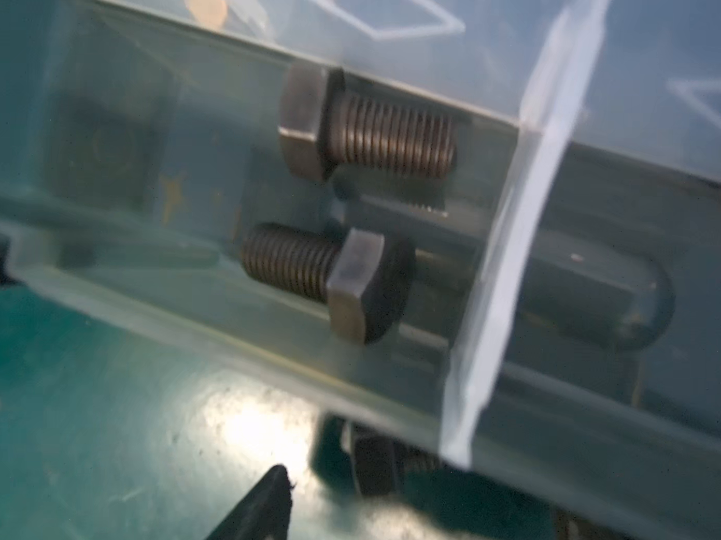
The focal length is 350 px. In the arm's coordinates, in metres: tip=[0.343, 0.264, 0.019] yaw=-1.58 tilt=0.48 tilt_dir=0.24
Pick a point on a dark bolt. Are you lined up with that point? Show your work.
Dark bolt: at (377, 466)
Spot straight below the gripper: (425, 487)
Error right in the picture ~ -0.009 m
Error up in the picture ~ 0.015 m
Picture right, in the arm's axes = (cos(yaw), sin(yaw)) = (cos(-1.58), sin(-1.58)) = (-0.009, -1.000)
Picture up, in the arm's axes = (-sin(yaw), cos(yaw)) = (1.000, -0.009)
Move = error right * picture right + error up * picture up = -0.009 * (-0.009, -1.000) + 0.015 * (1.000, -0.009) = (0.015, 0.009) m
New position = tip + move = (0.343, 0.264) + (0.015, 0.009) = (0.358, 0.273) m
Length of the move = sqrt(0.015**2 + 0.009**2) = 0.017 m
Lined up (within 0.02 m)? 0.017 < 0.02, so yes
